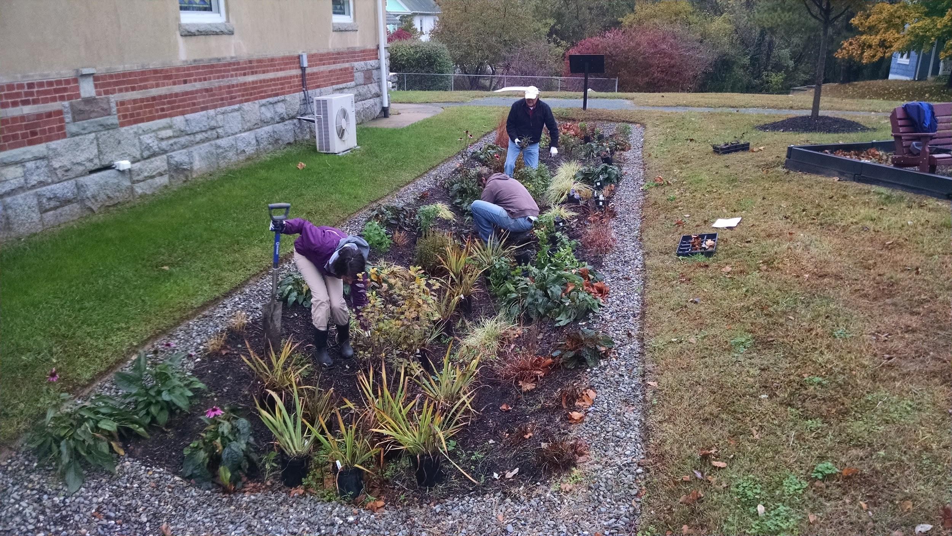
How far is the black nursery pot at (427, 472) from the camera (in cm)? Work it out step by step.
Edge pixels: (427, 454), (427, 486)
Actual size ≈ 19.3 cm
Size in pixels = 486 - 454 = 32 px
Focal length ≈ 680 px
Depth = focal length × actual size / size in pixels = 680 × 19.3 / 32 = 410.1 cm
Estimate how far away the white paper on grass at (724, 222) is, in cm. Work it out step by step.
Edge pixels: (712, 224), (739, 222)
Actual size ≈ 31.1 cm
Size in pixels = √((739 - 712)² + (224 - 222)²) = 27 px
Depth = focal length × actual size / size in pixels = 680 × 31.1 / 27 = 783.3 cm
